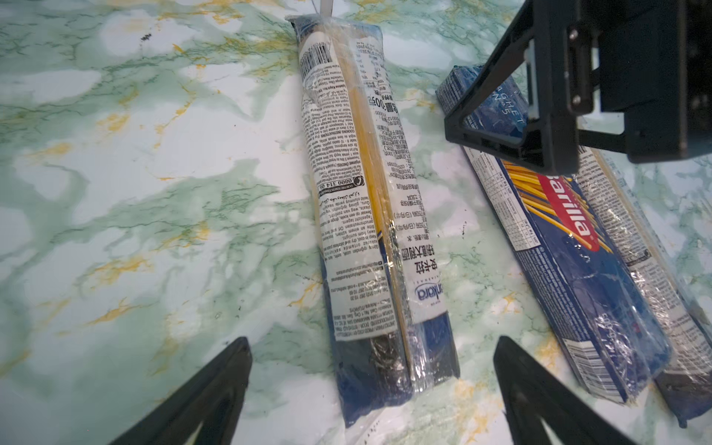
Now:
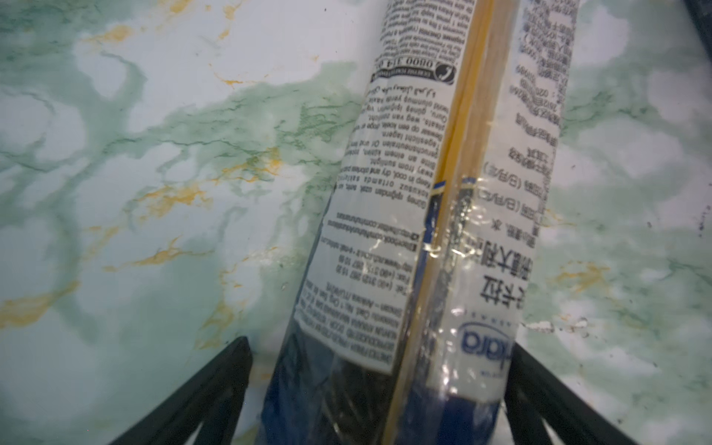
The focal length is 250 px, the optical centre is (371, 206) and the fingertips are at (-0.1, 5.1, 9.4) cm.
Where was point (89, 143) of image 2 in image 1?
[36, 236]
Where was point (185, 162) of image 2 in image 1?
[129, 240]
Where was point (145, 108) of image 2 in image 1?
[90, 204]
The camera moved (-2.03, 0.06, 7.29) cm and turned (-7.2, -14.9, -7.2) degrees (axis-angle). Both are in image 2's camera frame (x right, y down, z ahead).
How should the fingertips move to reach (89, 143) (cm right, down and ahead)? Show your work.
Same point in image 1: (36, 236)
Lens distortion: small
Corrected for the turn = (36, 236) rotated by (7.2, 14.9, 7.2) degrees = (173, 172)
Shift in x = 173 - 89 = 84 px
Pixels from centre = 173 - 371 = -198 px
Depth = (focal length * move right - pixels from centre * move ahead) / shift = (250 * (-2.03) - (-198) * 7.29) / 84 = (-507.5 - (-1443.42)) / 84 = 935.92 / 84 = 11.1 cm
Right of the camera ≈ -12.6 cm
Down from the camera ≈ -2.6 cm
Offset = (right, down, depth) - fingertips = (-12.6, -2.6, 11.1) - (-0.1, 5.1, 9.4) = (-12.5, -7.7, 1.7) cm
If I closed now, would that point be between the fingertips? no
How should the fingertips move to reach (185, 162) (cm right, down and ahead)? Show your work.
Same point in image 1: (129, 240)
Lens distortion: small
Corrected for the turn = (129, 240) rotated by (7.2, 14.9, 7.2) degrees = (232, 184)
Shift in x = 232 - 185 = 47 px
Pixels from centre = 232 - 371 = -139 px
Depth = (focal length * move right - pixels from centre * move ahead) / shift = (250 * (-2.03) - (-139) * 7.29) / 47 = (-507.5 - (-1013.31)) / 47 = 505.81 / 47 = 10.8 cm
Right of the camera = (x - centre x) * depth / focal length = (185 - 371) * 10.8 / 250 = -8.0 cm
Down from the camera = (y - centre y) * depth / focal length = (162 - 206) * 10.8 / 250 = -1.9 cm
Offset = (right, down, depth) - fingertips = (-8.0, -1.9, 10.8) - (-0.1, 5.1, 9.4) = (-7.9, -7.0, 1.4) cm
If I closed now, would that point be between the fingertips? no
